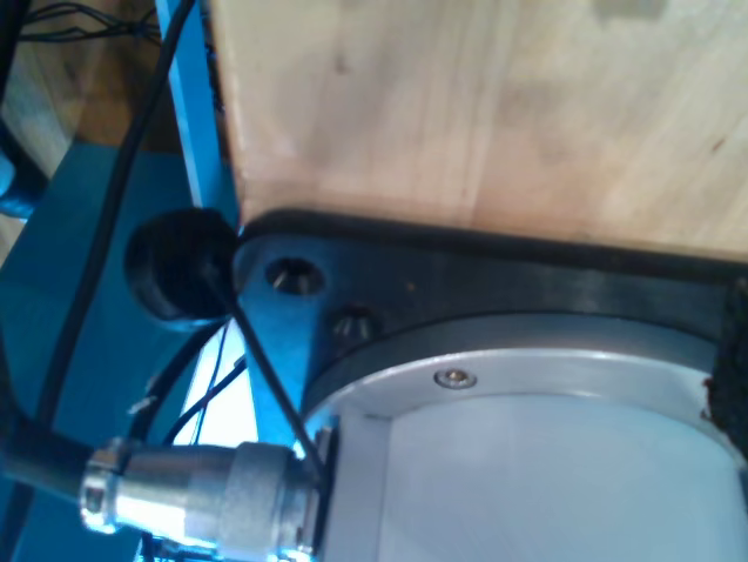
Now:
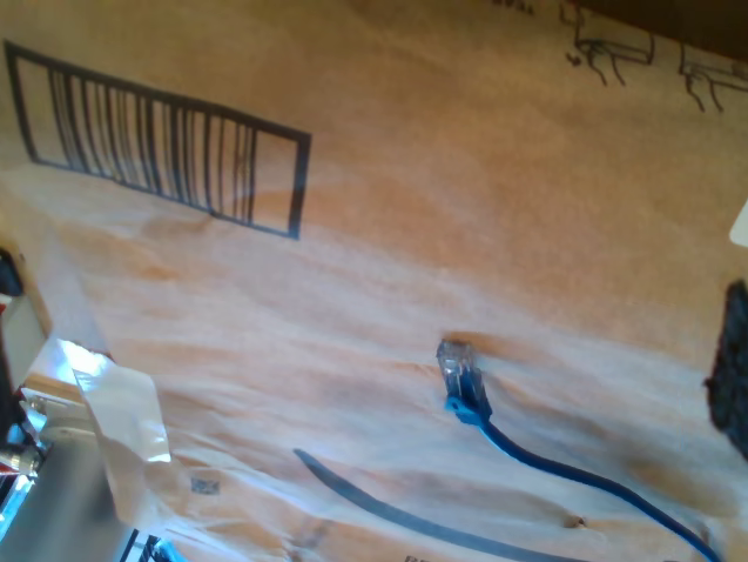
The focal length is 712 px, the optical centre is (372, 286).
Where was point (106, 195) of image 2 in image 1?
out of view
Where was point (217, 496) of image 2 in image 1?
out of view
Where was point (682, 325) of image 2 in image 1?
out of view
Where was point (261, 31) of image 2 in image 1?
out of view
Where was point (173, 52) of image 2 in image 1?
out of view
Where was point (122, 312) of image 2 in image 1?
out of view
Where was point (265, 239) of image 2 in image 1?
out of view
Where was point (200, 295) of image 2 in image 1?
out of view
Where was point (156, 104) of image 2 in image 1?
out of view
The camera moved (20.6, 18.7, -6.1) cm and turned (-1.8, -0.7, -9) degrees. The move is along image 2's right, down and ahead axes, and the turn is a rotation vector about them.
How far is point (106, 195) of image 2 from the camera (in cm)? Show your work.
Match in image 1: out of view, so can't triangulate
Estimated depth ~ 21.0 cm
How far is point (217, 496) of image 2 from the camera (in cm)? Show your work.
Match in image 1: out of view, so can't triangulate
Estimated depth ~ 49.0 cm
